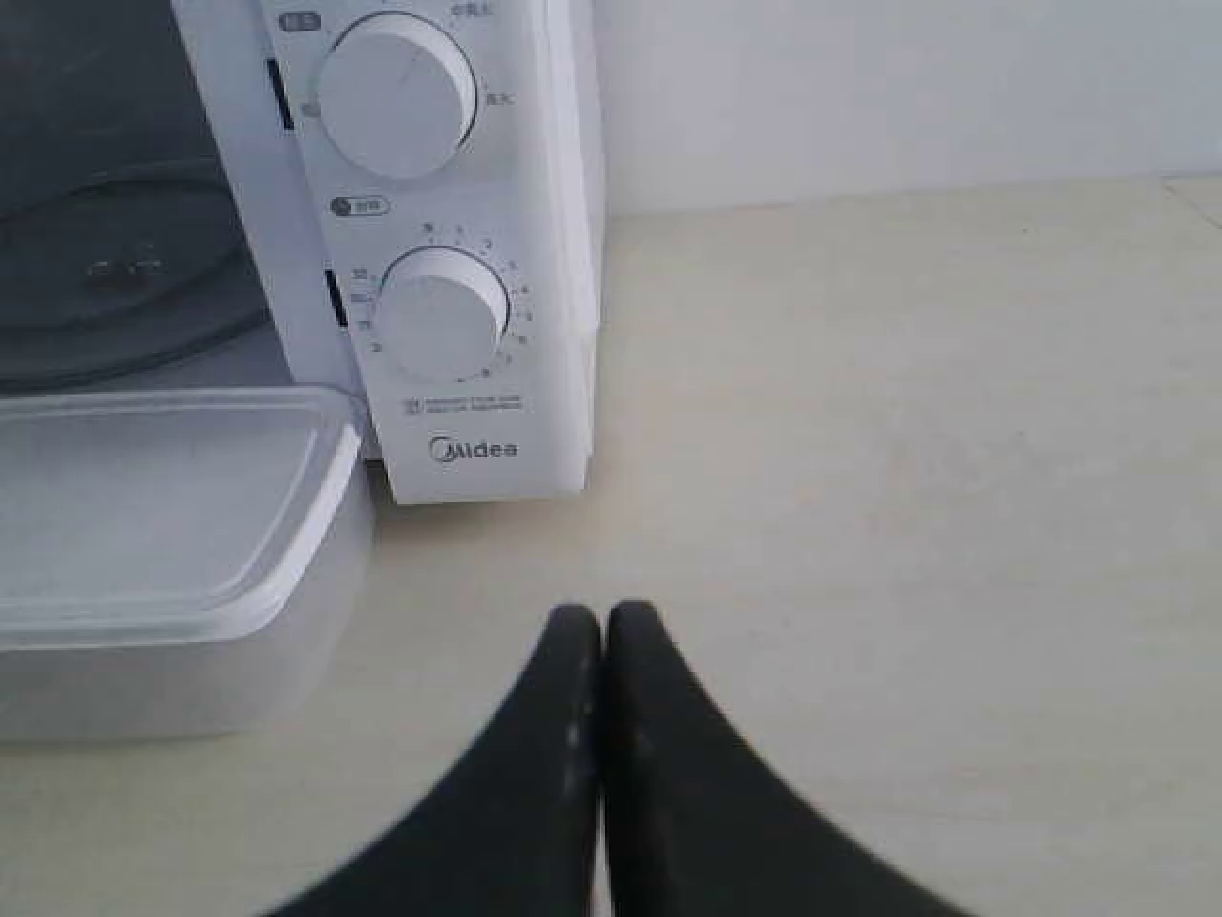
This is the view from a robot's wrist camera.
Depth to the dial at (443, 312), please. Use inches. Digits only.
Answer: 12.8
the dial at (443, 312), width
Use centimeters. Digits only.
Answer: 4.4
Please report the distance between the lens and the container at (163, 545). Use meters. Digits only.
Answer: 0.312
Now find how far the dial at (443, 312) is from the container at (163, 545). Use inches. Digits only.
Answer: 4.7
